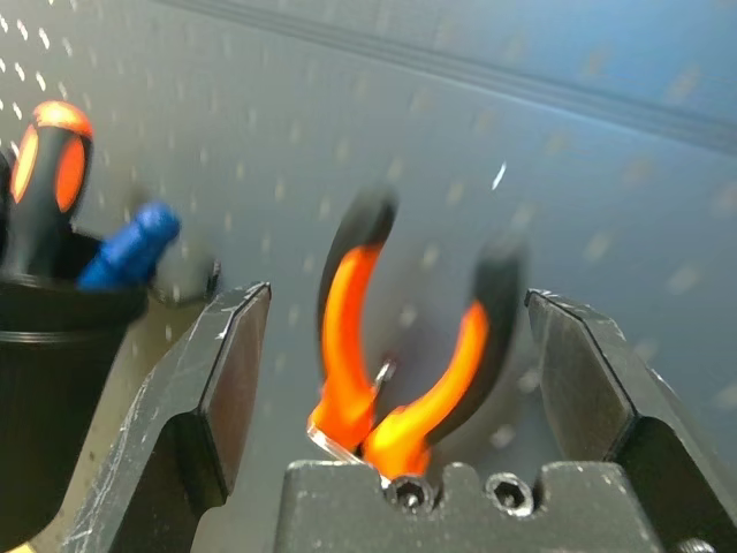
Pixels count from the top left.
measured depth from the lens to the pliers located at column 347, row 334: 13.6 centimetres
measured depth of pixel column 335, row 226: 18.7 centimetres
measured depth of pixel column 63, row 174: 18.8 centimetres
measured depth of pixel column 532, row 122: 14.5 centimetres
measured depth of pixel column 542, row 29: 14.0 centimetres
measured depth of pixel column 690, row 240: 12.8 centimetres
